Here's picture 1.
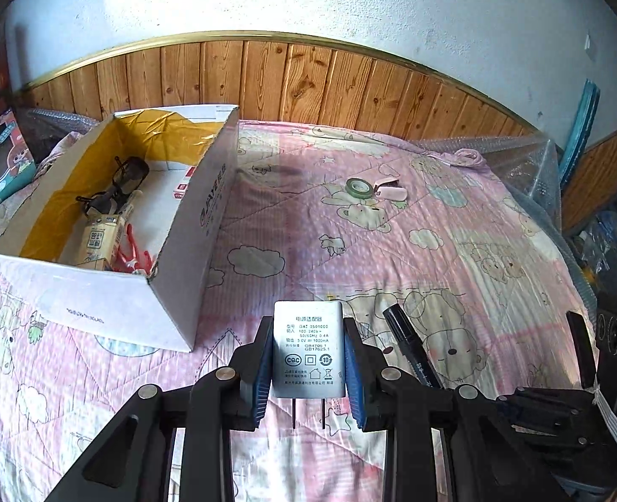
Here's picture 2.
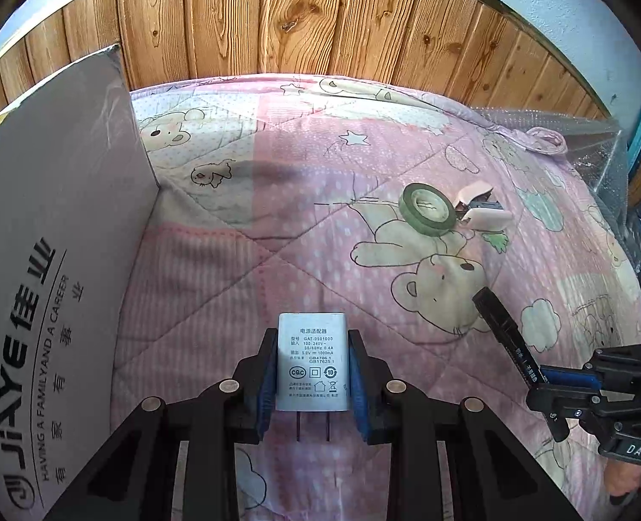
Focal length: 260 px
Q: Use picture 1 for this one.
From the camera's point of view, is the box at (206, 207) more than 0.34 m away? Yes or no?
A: No
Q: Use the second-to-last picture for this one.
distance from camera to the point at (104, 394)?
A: 0.162 m
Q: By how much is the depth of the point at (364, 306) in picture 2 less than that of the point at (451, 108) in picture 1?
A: 0.387 m
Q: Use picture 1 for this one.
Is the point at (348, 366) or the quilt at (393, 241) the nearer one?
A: The point at (348, 366)
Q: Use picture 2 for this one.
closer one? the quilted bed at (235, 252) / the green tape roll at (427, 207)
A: The quilted bed
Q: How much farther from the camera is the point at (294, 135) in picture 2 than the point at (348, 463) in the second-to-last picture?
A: 0.059 m
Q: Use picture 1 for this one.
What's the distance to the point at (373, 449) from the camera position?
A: 0.178 m
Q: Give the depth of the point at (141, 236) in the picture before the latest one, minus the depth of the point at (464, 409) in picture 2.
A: 0.231 m
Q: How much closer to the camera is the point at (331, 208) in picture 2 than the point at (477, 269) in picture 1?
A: 0.173 m
